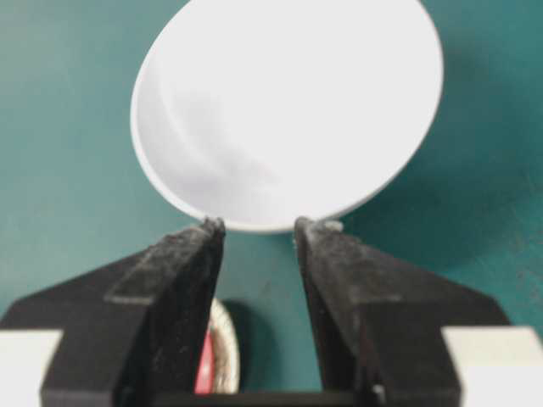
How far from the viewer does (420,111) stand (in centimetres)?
25.6

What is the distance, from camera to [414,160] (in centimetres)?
31.1

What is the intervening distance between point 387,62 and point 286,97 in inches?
2.57

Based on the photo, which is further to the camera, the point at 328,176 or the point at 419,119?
the point at 328,176

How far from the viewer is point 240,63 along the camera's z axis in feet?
1.07

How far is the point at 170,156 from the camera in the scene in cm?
28.8

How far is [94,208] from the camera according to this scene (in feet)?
1.15

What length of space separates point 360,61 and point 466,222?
107 millimetres

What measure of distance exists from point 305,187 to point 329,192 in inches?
0.64

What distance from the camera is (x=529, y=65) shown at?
31.6 cm

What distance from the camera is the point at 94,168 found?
36.3 centimetres

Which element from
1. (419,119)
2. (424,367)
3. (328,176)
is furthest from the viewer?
(328,176)

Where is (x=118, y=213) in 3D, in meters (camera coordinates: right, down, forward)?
(-0.094, 0.001, 0.346)

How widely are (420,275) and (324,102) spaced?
23.6cm

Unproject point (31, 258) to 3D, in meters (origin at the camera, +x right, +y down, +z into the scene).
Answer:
(-0.150, 0.030, 0.349)

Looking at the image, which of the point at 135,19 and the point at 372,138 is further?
the point at 135,19

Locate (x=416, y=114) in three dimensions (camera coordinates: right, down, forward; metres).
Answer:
(0.070, -0.046, 0.261)

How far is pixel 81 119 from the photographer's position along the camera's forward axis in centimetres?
38.2

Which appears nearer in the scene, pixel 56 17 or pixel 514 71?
pixel 514 71

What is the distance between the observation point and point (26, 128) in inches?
15.38

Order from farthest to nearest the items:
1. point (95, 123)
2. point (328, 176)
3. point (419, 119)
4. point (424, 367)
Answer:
point (95, 123)
point (328, 176)
point (419, 119)
point (424, 367)

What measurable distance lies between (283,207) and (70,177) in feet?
0.53

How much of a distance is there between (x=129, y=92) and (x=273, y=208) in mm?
159
